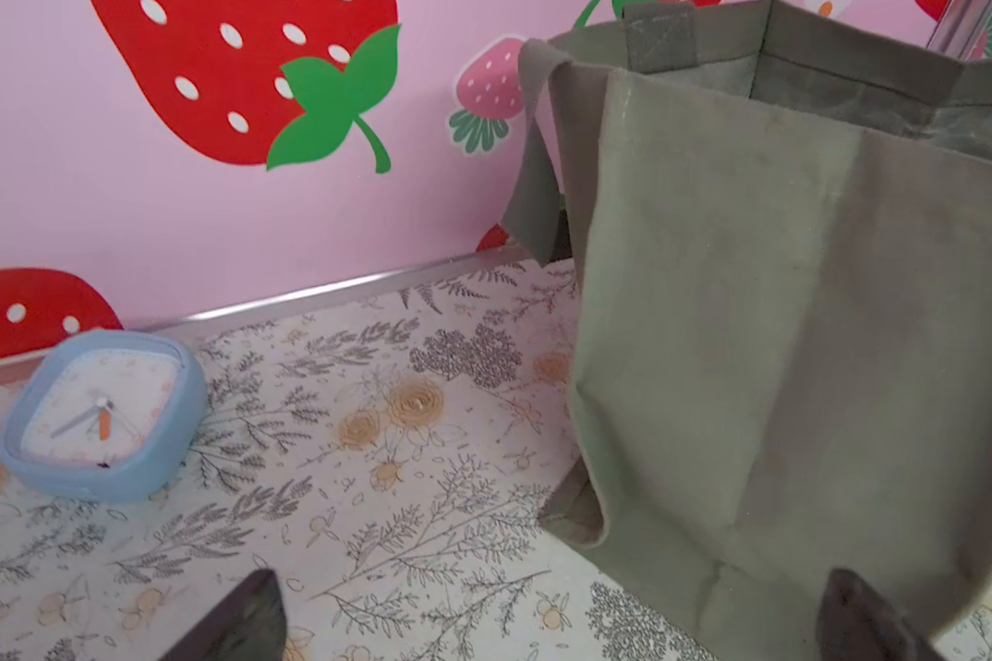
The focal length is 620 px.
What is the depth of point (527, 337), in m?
0.497
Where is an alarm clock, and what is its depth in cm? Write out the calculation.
Location: (97, 430)
Edge pixels: (29, 380), (186, 452)
Apparent size = sqrt((186 - 29)^2 + (452 - 380)^2) = 173 px
Physical size: about 10.5 cm
Distance from the camera = focal length * physical size / apparent size = 620 * 10.5 / 173 = 37.6 cm
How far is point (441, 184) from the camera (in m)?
0.523
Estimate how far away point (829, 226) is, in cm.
23.7
